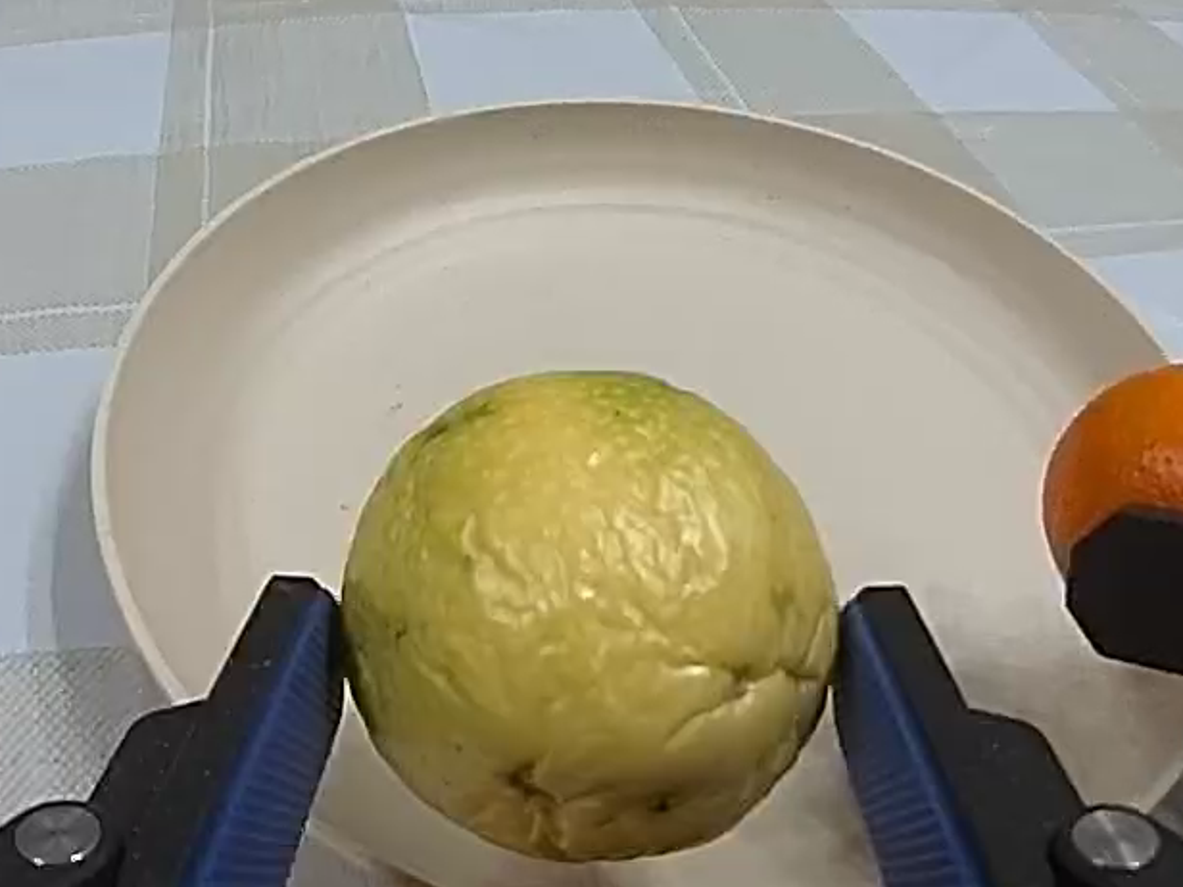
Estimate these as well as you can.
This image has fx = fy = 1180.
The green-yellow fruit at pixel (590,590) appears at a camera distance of 9.4cm.
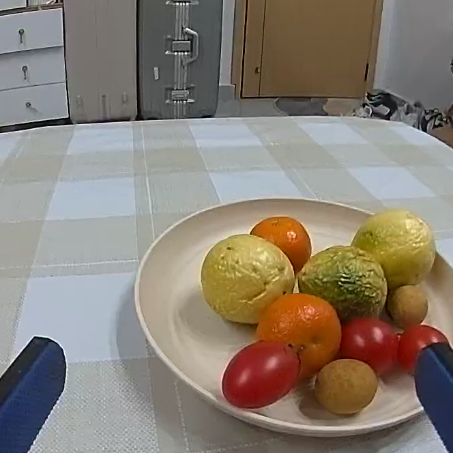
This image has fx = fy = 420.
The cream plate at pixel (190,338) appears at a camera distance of 21.6cm.
